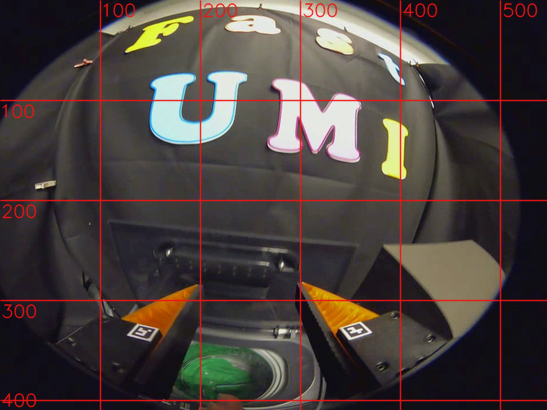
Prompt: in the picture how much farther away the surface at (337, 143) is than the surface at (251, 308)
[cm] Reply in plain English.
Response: The difference in camera distance, the surface at (337, 143) minus the surface at (251, 308), is 35.6 centimetres.

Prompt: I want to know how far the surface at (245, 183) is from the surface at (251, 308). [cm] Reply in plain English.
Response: Straight-line distance, the surface at (245, 183) to the surface at (251, 308): 43.4 centimetres.

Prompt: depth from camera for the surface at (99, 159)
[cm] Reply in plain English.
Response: Judging by eye, the surface at (99, 159) is 43.8 centimetres from the camera.

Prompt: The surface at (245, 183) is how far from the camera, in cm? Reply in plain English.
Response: The depth of the surface at (245, 183) is 59.6 centimetres.

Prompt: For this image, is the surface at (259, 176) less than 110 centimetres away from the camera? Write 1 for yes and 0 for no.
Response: 1

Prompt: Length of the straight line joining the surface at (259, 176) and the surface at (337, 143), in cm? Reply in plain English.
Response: The vector from the surface at (259, 176) to the surface at (337, 143) has a length of 32.4 centimetres.

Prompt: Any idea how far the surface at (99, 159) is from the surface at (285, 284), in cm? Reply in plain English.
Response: The Euclidean distance from the surface at (99, 159) to the surface at (285, 284) measures 75.6 centimetres.

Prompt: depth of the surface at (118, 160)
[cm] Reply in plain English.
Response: The depth of the surface at (118, 160) is 46.5 centimetres.

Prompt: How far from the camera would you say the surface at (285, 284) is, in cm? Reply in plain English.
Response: From where the picture was taken, the surface at (285, 284) is about 26.0 centimetres away.

